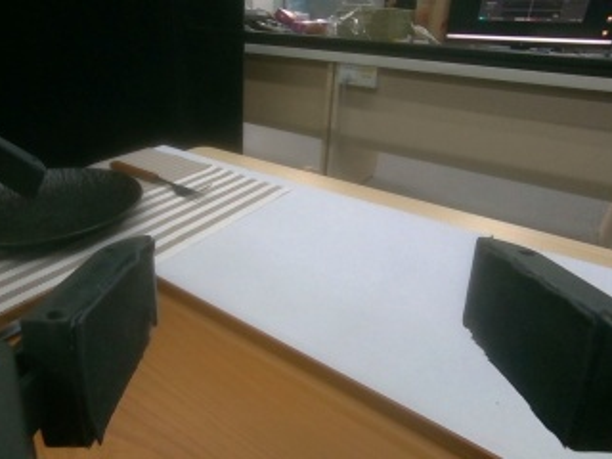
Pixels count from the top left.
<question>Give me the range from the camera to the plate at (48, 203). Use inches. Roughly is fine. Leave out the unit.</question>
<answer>18</answer>
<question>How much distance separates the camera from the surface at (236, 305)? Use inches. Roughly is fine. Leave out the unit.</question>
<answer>13</answer>
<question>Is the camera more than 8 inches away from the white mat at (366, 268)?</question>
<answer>Yes.</answer>
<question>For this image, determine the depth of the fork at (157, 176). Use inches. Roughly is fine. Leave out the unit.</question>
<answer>22</answer>
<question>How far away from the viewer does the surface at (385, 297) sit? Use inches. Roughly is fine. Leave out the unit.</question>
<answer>14</answer>
